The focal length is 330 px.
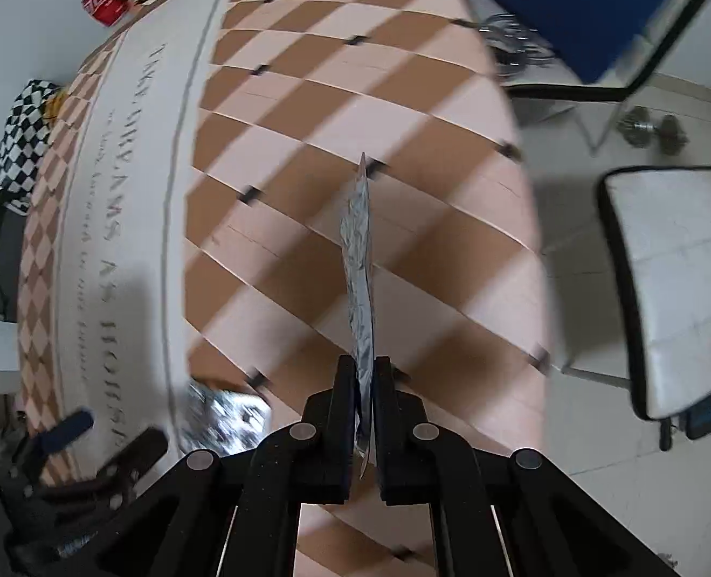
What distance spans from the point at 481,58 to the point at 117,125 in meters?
0.41

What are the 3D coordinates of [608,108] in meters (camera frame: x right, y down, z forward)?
(0.889, -0.632, 0.784)

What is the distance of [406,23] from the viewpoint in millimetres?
219

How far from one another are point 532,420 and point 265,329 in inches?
6.96

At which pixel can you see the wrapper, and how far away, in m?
[226,416], 0.210 m

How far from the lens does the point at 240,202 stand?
230 mm

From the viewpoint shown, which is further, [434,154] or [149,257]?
[149,257]

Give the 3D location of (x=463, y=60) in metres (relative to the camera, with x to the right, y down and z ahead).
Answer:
(0.082, -0.175, 0.202)

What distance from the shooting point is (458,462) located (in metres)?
0.06

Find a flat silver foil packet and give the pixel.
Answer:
(360, 260)

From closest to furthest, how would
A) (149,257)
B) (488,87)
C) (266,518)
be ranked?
(266,518), (488,87), (149,257)

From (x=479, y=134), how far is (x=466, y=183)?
38mm

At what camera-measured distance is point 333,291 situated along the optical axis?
20.5 centimetres

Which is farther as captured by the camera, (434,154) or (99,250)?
(99,250)

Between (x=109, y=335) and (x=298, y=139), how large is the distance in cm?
25.0

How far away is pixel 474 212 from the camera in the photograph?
0.19 metres

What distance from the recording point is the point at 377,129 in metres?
0.21

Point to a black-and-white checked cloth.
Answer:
(26,131)

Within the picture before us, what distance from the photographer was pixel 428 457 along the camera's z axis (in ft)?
0.22

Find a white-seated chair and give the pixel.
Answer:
[689,292]

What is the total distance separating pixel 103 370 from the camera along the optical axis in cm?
25.4

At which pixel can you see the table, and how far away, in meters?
(312, 93), 0.229 meters
